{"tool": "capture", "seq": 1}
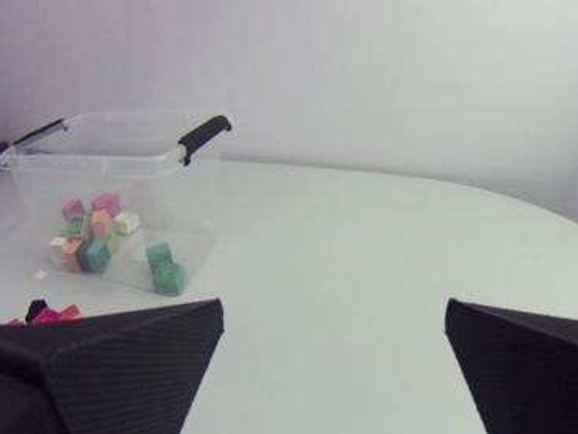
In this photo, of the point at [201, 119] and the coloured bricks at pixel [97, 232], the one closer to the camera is the coloured bricks at pixel [97, 232].
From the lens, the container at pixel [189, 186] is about 38cm away.
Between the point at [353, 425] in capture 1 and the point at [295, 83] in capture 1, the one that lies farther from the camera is the point at [295, 83] in capture 1.
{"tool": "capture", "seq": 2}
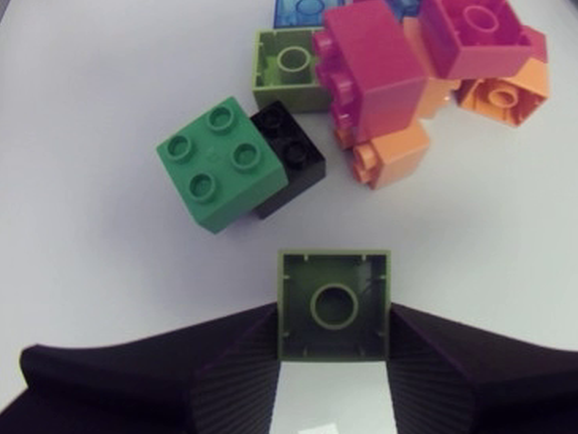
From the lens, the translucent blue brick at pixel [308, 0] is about 14cm away.
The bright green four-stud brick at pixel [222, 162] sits 11cm from the camera.
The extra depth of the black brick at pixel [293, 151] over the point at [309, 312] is 3cm.
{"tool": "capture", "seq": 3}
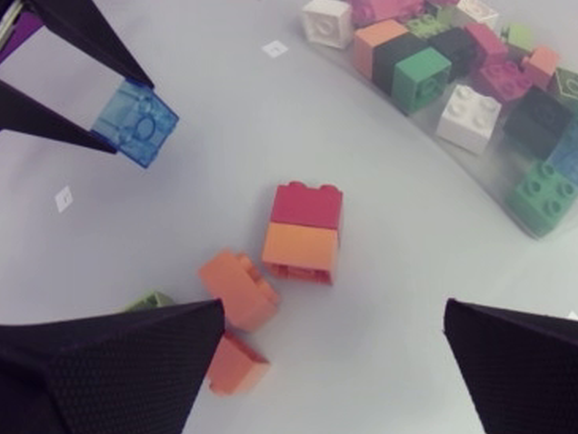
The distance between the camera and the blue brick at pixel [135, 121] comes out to 15cm.
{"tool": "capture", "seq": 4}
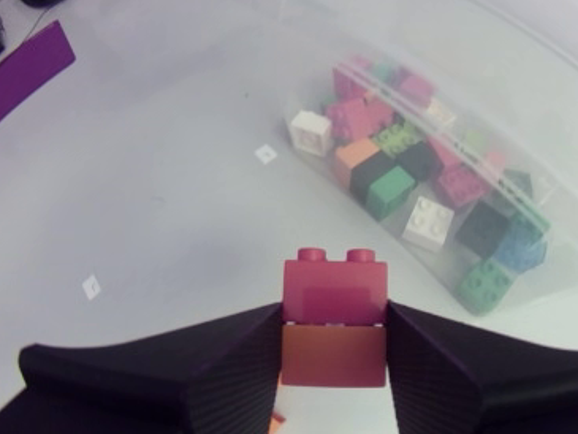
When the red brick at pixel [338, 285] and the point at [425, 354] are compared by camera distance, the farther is the red brick at pixel [338, 285].
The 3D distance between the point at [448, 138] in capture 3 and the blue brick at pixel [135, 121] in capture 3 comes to 16cm.
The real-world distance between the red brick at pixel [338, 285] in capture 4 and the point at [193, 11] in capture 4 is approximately 52cm.
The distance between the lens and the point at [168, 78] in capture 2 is 16cm.
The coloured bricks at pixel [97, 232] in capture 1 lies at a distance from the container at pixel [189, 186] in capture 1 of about 12cm.
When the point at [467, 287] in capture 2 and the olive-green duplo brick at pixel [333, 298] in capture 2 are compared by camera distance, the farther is the point at [467, 287] in capture 2.
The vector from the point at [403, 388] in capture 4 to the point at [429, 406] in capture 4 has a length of 2cm.
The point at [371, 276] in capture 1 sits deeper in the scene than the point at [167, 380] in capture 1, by 37cm.
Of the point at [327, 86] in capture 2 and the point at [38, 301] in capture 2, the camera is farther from the point at [38, 301] in capture 2.
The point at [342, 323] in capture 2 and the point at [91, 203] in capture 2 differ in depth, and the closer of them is the point at [342, 323] in capture 2.
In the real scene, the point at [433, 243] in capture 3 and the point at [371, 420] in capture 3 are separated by 10cm, point to point.
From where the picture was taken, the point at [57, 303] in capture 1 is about 38cm away.
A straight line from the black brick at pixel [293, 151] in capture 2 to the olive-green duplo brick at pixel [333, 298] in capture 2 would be 6cm long.
